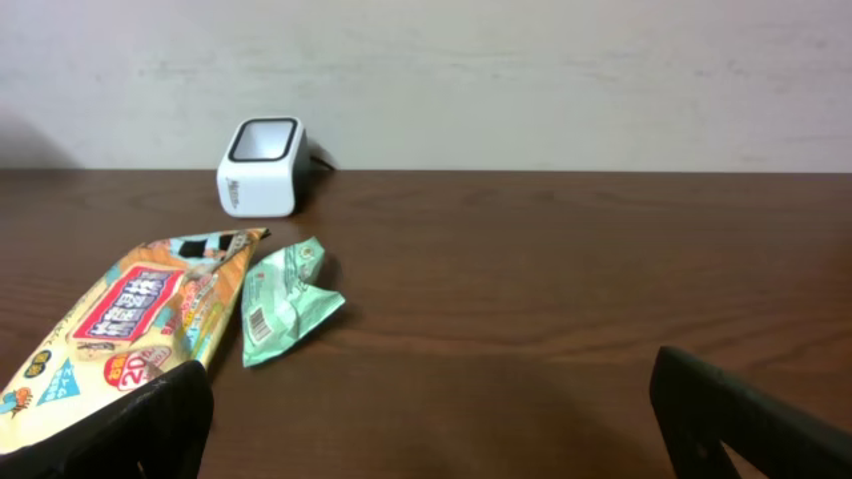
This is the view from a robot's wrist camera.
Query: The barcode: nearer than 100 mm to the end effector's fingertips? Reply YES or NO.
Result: NO
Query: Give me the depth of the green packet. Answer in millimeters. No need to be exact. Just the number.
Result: 313
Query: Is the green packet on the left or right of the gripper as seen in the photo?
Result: left
